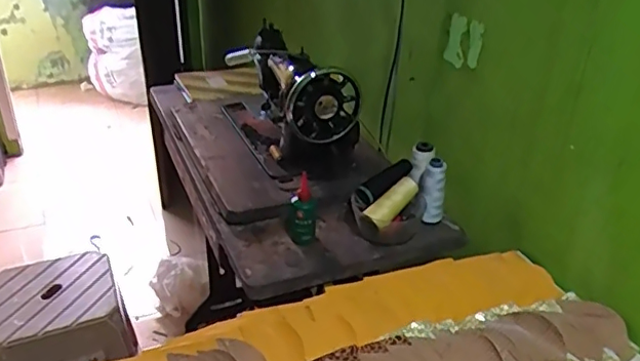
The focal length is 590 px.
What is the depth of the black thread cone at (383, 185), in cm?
99.6
